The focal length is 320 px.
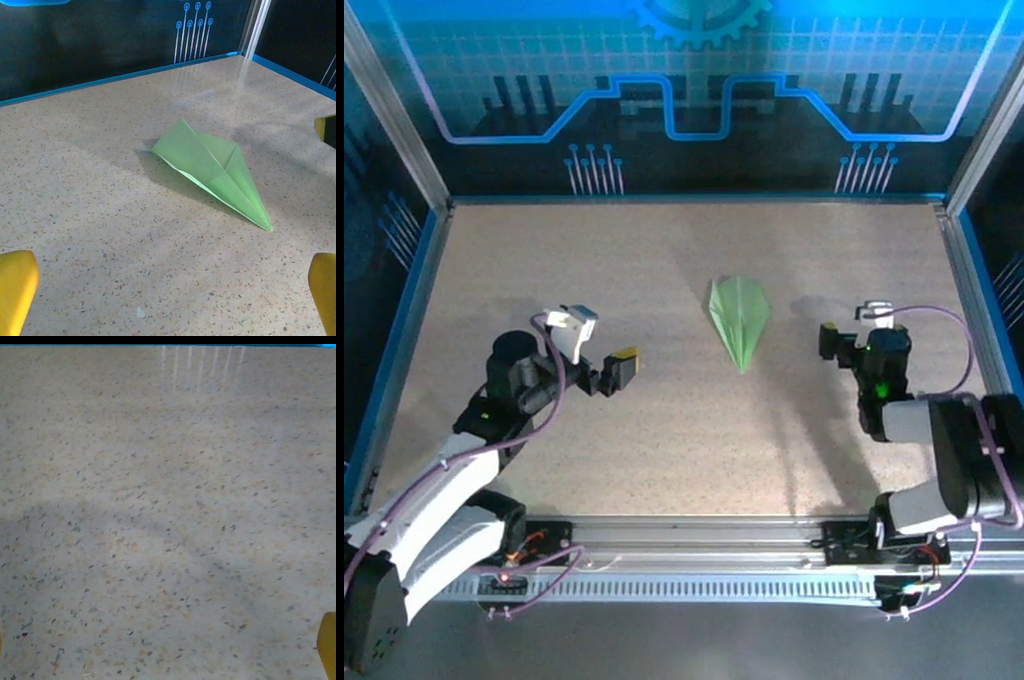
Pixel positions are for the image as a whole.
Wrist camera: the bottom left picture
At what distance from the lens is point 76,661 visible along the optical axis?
154mm

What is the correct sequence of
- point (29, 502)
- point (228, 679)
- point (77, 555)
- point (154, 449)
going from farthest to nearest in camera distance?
point (154, 449), point (29, 502), point (77, 555), point (228, 679)

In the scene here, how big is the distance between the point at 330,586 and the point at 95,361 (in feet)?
1.058

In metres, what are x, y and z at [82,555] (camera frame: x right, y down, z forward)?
(-0.052, 0.026, 0.193)

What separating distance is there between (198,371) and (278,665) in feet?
0.983

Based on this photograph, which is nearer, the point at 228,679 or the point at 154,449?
the point at 228,679

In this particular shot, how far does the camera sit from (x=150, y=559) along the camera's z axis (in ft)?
0.635

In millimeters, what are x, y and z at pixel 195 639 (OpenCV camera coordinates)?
(14, 65, 165)

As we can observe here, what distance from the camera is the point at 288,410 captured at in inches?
12.24

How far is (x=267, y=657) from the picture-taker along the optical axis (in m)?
0.161

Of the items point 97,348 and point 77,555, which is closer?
point 77,555

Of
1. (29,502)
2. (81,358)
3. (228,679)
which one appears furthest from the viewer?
(81,358)

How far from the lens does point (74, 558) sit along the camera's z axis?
0.191 m

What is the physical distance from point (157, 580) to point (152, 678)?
5.2cm

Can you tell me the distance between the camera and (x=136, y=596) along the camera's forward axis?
0.178m

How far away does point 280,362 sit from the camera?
378mm

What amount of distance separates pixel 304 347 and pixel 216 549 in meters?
0.339

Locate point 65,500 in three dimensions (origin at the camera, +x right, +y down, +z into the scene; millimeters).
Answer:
(-71, -8, 220)

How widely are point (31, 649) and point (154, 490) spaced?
4.99 inches

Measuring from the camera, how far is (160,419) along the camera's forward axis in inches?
11.42

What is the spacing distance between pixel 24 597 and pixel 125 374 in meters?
0.261

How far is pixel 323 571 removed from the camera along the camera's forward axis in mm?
196

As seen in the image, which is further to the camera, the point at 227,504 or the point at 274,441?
the point at 274,441
